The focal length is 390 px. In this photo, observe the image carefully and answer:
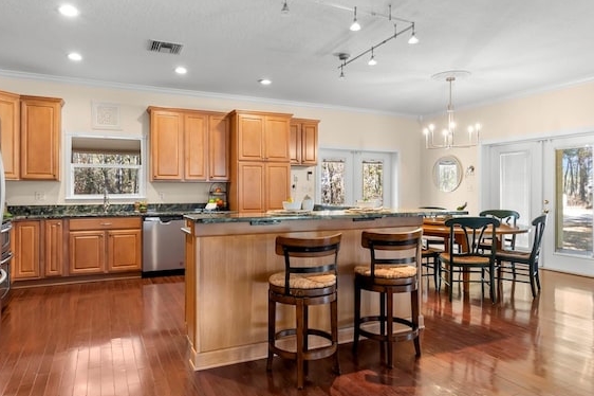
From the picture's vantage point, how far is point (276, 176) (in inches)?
249

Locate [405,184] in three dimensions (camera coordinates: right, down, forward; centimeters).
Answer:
(226, -28, 821)

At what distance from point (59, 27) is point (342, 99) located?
14.5 feet

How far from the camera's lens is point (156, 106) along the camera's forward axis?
599 centimetres

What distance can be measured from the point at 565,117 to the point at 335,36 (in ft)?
13.2

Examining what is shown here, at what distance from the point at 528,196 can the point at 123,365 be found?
6.29 meters

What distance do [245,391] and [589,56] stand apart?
526 cm

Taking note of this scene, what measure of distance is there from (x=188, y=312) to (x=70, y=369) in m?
0.86

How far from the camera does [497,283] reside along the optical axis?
202 inches

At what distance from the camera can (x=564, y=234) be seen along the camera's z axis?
5.96 m

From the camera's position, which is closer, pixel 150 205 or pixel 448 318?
pixel 448 318

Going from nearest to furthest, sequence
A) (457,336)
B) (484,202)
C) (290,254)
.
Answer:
(290,254)
(457,336)
(484,202)

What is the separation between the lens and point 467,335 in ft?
11.2

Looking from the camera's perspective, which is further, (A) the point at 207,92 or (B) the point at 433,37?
(A) the point at 207,92

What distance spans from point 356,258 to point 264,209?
10.4 ft

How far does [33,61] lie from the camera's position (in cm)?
476

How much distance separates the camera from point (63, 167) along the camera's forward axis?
18.2 ft

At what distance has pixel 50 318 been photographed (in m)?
3.79

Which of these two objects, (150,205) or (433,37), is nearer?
(433,37)

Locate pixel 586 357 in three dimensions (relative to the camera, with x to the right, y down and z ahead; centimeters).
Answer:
(214, 117, 296)

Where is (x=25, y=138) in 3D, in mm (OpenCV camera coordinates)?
(-3595, -793, 5092)

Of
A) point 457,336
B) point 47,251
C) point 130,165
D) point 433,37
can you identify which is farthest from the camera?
point 130,165

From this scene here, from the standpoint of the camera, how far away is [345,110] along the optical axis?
24.8 feet
